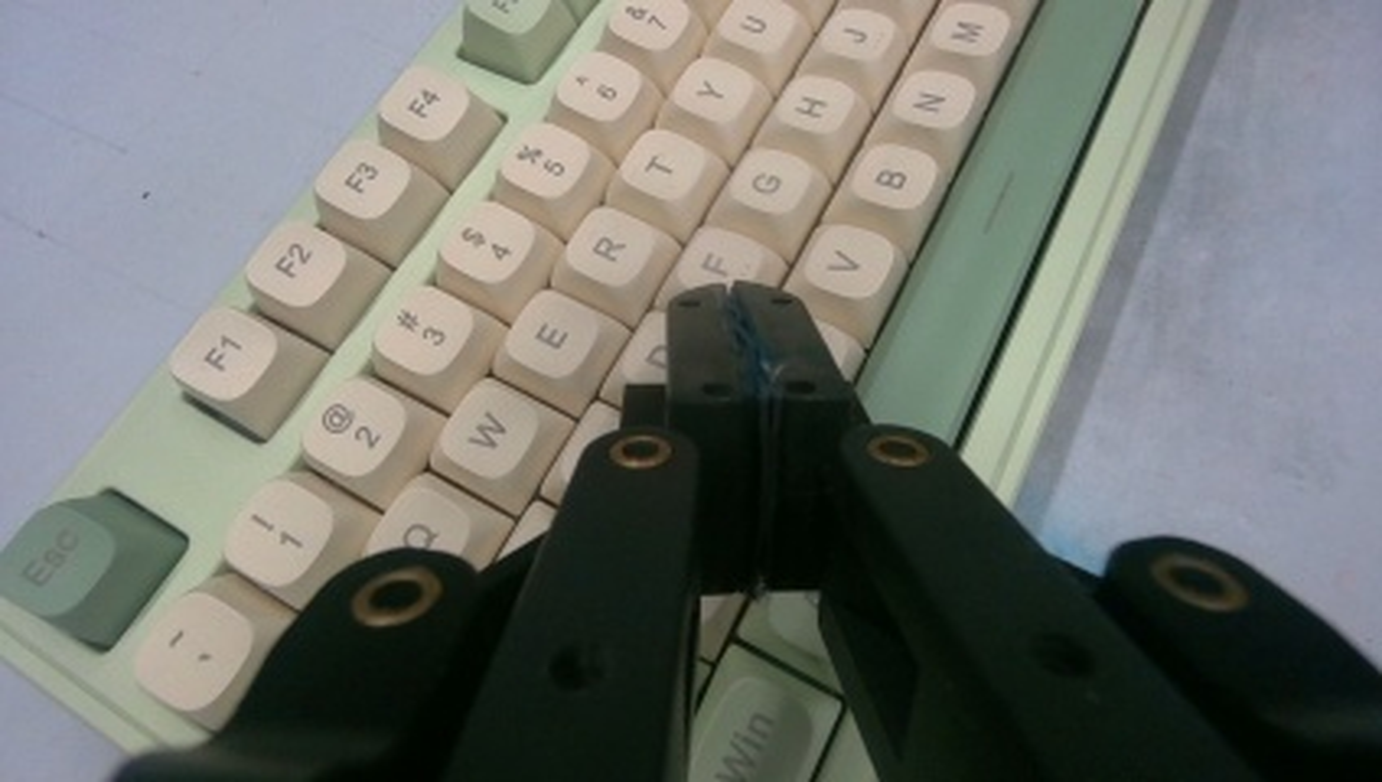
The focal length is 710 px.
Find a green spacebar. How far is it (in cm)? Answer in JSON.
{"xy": [956, 301], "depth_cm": 11.4}
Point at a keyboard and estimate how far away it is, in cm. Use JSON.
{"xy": [871, 154], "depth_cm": 12.5}
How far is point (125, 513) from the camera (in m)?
0.112
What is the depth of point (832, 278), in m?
0.116
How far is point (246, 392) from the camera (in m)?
0.114
